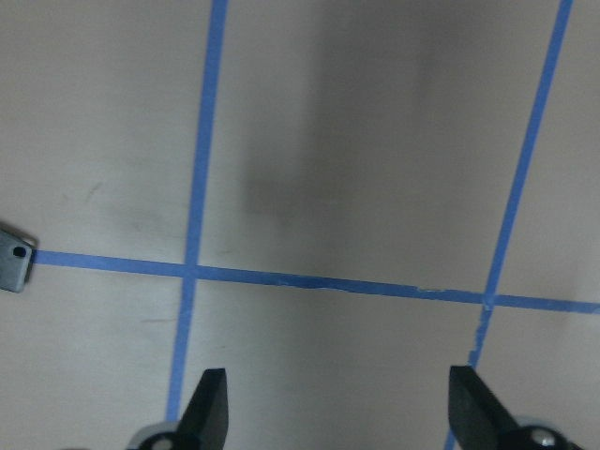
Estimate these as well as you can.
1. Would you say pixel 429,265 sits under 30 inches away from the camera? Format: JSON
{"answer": true}
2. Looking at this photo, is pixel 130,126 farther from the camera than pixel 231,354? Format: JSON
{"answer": false}
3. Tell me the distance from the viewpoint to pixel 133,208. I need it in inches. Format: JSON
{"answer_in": 12.3}
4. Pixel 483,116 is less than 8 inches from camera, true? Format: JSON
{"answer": false}
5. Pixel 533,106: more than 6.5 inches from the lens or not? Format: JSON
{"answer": true}
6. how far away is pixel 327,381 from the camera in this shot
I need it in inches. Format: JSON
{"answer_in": 14.6}
